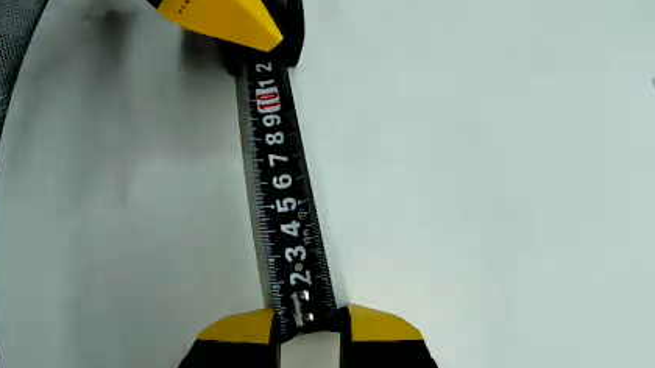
[request] For the tape measure, is its width over 10 mm? Answer yes or no.
[reply] yes
